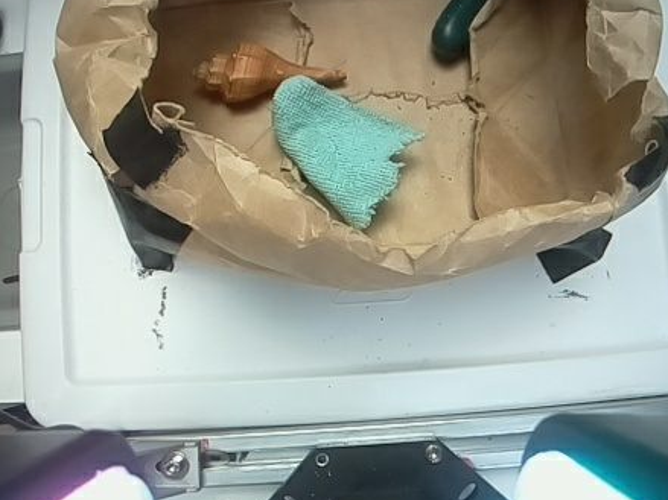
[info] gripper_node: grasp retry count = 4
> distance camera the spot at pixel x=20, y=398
The spot at pixel x=20, y=398 lies at roughly 28.7 cm from the camera.
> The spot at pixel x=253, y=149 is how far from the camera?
The depth at the spot at pixel x=253, y=149 is 30.0 cm.
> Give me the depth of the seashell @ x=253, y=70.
The camera's distance to the seashell @ x=253, y=70 comes out to 28.3 cm.
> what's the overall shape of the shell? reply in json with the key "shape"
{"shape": "spiral with a long tapered end"}
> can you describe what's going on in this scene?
an open brown paper bag sits on a white plastic surface, held with pieces of black tape. inside it are a spiral shell, a ragged teal cloth and part of a dark green rounded object. metal and black hardware runs along the bottom of the view.
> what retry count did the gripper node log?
the gripper node logged a grasp retry count of 4.
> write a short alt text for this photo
a brown paper bag lying open on a white surface with a few small items inside.
